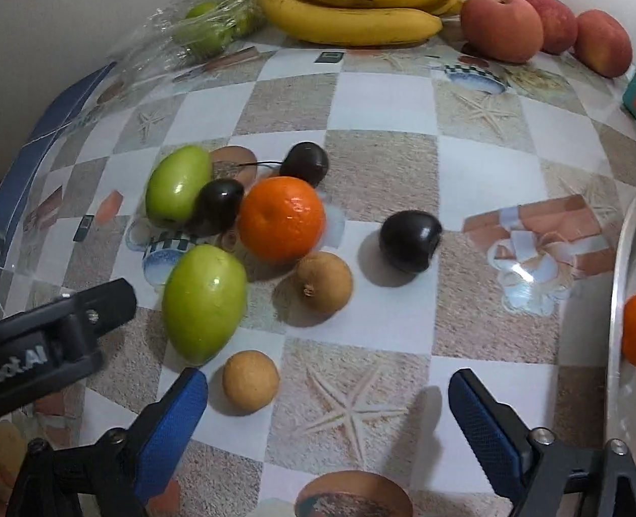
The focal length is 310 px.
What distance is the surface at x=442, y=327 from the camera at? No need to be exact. Its depth is about 13 centimeters.
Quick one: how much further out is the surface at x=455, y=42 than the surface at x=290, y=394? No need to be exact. That's about 8 centimeters.
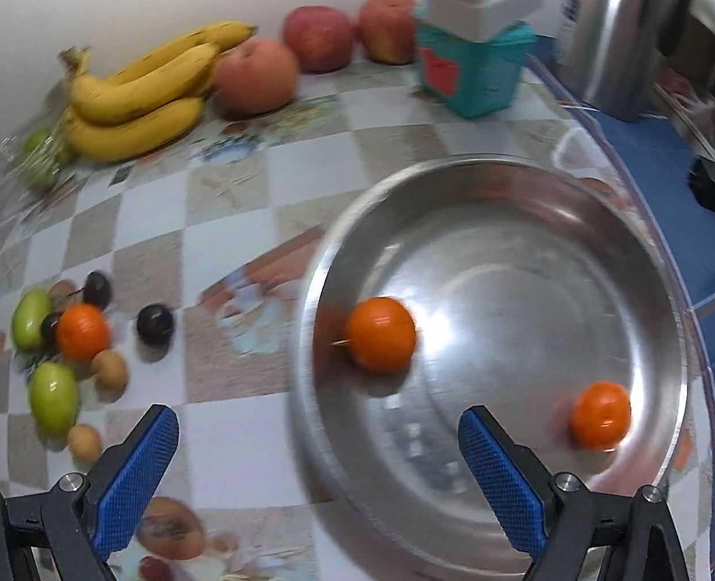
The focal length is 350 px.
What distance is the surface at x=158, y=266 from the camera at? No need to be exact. Its depth is about 22 centimeters.
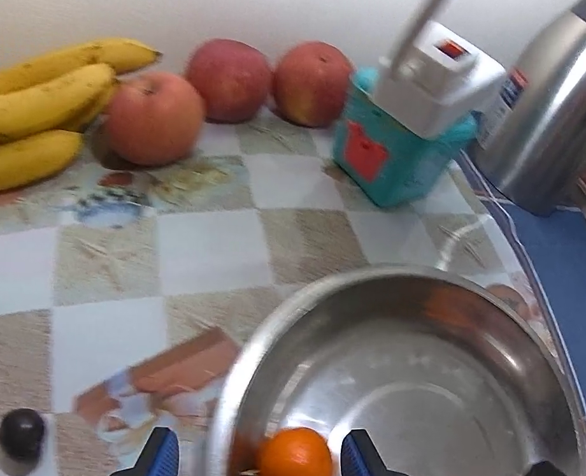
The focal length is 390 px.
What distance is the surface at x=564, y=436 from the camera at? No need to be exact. Its depth is about 19 centimeters.
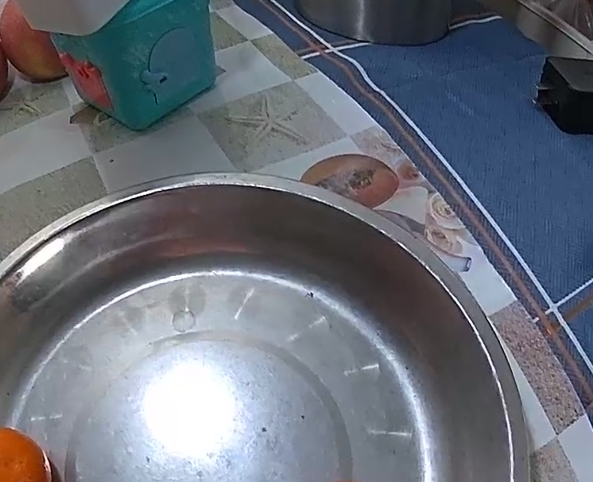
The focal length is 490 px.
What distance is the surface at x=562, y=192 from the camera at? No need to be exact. Its depth is about 26 centimeters.
